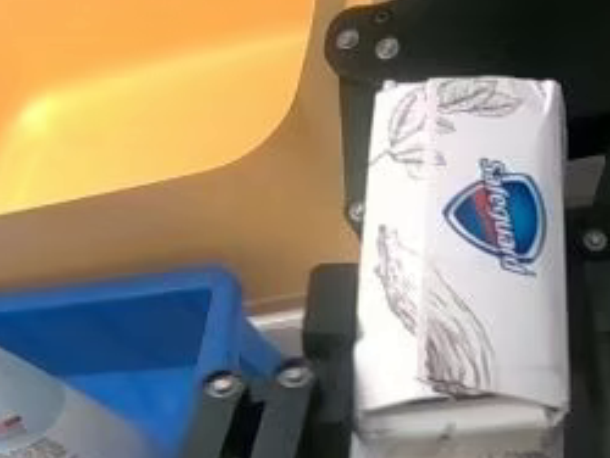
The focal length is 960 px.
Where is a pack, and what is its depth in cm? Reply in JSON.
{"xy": [467, 249], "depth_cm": 15.0}
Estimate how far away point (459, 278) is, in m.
0.147
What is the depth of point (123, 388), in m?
0.507
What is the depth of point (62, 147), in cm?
64.4
